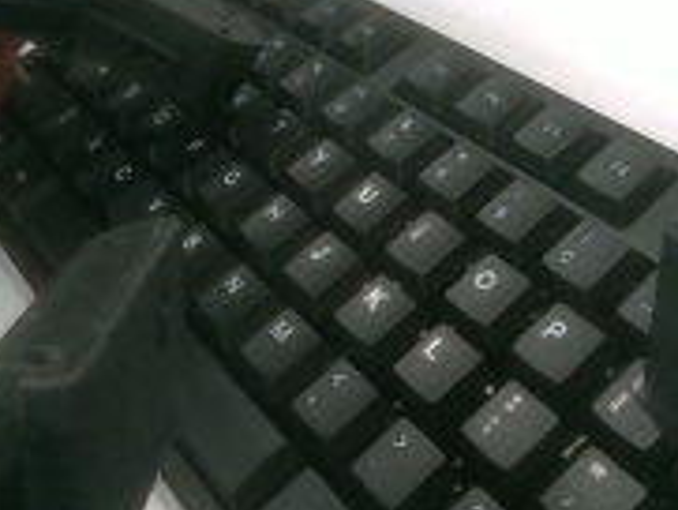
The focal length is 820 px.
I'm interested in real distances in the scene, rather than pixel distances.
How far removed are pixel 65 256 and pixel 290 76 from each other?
77mm

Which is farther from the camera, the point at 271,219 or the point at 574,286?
the point at 271,219

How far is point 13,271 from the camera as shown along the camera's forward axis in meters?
0.24

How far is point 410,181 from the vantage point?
19.6 cm

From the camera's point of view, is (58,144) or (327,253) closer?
(327,253)

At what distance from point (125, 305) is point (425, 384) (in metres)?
0.09

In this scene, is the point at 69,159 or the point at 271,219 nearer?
the point at 271,219

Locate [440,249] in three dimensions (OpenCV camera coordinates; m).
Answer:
(0.022, -0.001, 0.177)

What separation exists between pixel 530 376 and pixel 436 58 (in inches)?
3.78

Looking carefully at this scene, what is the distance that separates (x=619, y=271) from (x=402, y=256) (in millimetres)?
45

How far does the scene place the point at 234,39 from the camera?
8.13 inches

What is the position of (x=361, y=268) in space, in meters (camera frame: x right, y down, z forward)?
(0.005, 0.003, 0.182)

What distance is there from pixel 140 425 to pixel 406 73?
151 mm

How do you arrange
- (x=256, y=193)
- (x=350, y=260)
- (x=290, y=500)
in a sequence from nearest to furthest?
(x=290, y=500), (x=350, y=260), (x=256, y=193)

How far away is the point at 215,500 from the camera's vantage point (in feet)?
0.53

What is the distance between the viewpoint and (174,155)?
22.0 cm

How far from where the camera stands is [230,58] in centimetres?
20.9

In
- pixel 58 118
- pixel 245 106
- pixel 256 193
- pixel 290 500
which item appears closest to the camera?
pixel 290 500

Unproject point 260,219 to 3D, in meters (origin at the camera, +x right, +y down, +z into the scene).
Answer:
(-0.019, -0.009, 0.197)

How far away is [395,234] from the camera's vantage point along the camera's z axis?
0.614 feet

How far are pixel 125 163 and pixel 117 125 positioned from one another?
0.02 meters

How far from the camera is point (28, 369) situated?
68 millimetres

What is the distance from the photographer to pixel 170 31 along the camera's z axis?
0.20 metres
